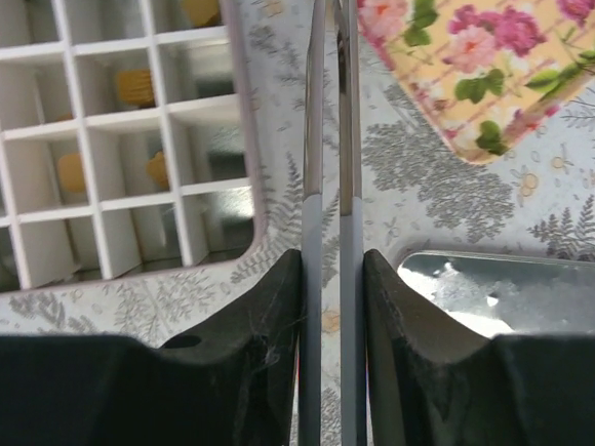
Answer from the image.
> What distance along the pointing axis separates the jaws from the flowered tray at 491,38 in centimeters?
20.1 centimetres
> left/right distance from the fingertips to the flowered tray at 491,38
(in centimeters)
right: 10.9 centimetres
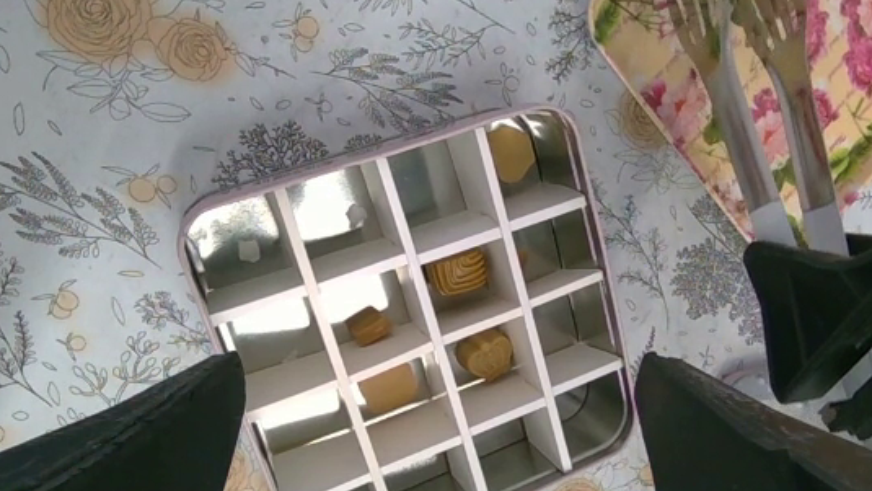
> What distance along the pointing axis separates the jaws from the flowered tray at 867,17 in centimeters?
31.6 centimetres
> left/right distance from the fingertips to the flowered tray at 867,17
(in centimeters)
right: 25.6 centimetres
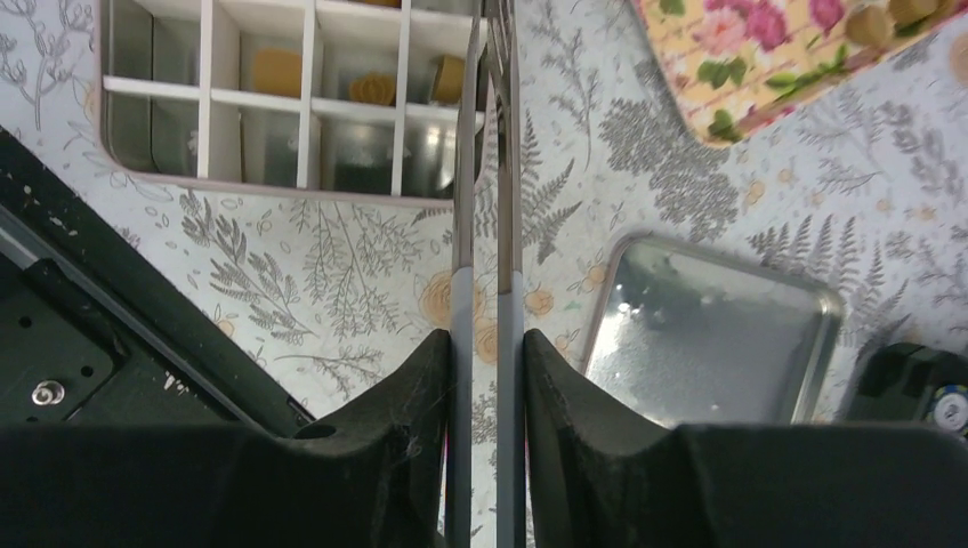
> What distance along the pointing axis separates the jaws from the flowered tray at 755,54 in centimeters?
24.9 centimetres
> left/right distance from the fingertips to the flowered tray at 755,54
(in centimeters)
right: 18.2 centimetres
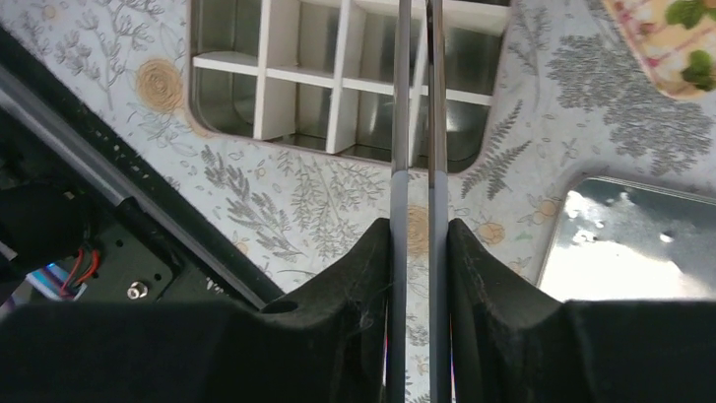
> What distance along the pointing axis separates the jaws from the flowered tray at 694,41 in centimeters?
14.9 centimetres
> left/right distance from the fingertips to the flowered tray at 694,41
(in centimeters)
right: 17.0 centimetres
